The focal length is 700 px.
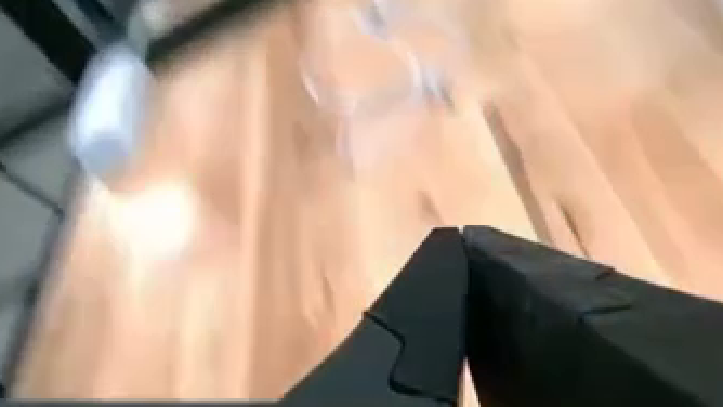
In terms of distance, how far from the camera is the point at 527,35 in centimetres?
45.5

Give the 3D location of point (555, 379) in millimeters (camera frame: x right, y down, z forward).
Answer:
(19, 17, 69)

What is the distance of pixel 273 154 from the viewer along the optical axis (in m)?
0.517

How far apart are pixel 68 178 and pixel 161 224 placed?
190 mm

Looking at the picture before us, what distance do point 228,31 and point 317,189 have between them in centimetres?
31.8

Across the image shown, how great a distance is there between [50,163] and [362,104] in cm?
37.6

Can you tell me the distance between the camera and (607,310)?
66mm

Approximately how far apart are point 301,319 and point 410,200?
0.091 m

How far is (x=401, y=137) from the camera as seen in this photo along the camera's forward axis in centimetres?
45.3

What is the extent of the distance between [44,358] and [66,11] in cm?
38.6

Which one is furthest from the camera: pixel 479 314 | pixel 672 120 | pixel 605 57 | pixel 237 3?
pixel 237 3

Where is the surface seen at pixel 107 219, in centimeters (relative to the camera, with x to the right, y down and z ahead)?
(-20.5, 1.2, 58.0)

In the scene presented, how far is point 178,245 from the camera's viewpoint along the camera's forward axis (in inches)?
19.81

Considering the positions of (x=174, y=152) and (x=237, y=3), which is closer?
(x=174, y=152)

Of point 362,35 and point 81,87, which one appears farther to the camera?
point 81,87

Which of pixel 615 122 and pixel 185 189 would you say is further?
pixel 185 189

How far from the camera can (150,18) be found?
787 millimetres

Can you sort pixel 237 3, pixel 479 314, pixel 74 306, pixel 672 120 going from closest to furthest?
pixel 479 314 < pixel 672 120 < pixel 74 306 < pixel 237 3

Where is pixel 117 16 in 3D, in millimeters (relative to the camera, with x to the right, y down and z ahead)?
(-269, -208, 772)

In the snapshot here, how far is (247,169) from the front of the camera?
1.713 ft

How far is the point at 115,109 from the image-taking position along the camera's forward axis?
0.625 metres

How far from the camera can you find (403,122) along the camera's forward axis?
462mm

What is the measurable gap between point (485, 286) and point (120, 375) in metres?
0.398
